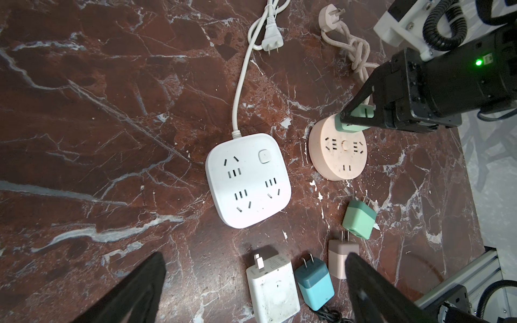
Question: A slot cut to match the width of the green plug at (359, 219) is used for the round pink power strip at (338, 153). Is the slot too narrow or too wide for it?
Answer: Too narrow

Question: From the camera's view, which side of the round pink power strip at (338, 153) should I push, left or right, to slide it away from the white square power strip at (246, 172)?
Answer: Left

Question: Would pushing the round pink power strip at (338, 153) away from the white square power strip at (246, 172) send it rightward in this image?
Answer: Yes

